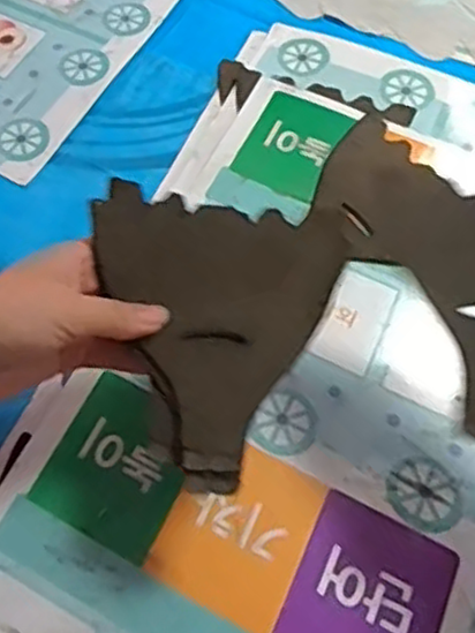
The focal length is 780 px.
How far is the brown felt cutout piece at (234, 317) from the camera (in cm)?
39.6
